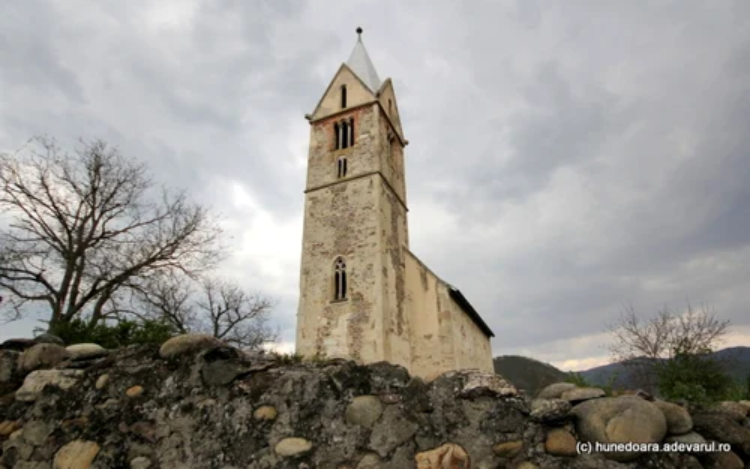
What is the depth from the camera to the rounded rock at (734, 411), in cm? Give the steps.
Edge pixels: (718, 408), (749, 408)
Real size parallel to the image plane ≈ 23.2 cm
Size in the image = 749 - 718 = 31 px
Focal length ≈ 410 px
Depth = focal length × real size / size in the image = 410 × 23.2 / 31 = 306.8 cm
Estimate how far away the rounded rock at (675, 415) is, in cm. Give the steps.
Edge pixels: (660, 400), (676, 435)
Real size parallel to the image plane ≈ 24.5 cm
Size in the image = √((676 - 660)² + (435 - 400)²) = 38 px
Depth = focal length × real size / size in the image = 410 × 24.5 / 38 = 264.3 cm
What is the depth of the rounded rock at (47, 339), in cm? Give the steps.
Edge pixels: (34, 339), (63, 342)
Real size parallel to the image plane ≈ 33.4 cm
Size in the image = √((63 - 34)² + (342 - 339)²) = 29 px
Depth = focal length × real size / size in the image = 410 × 33.4 / 29 = 472.2 cm
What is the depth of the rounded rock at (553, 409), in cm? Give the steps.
Edge pixels: (530, 411), (571, 411)
Real size parallel to the image plane ≈ 26.3 cm
Size in the image = 571 - 530 = 41 px
Depth = focal length × real size / size in the image = 410 × 26.3 / 41 = 263.0 cm
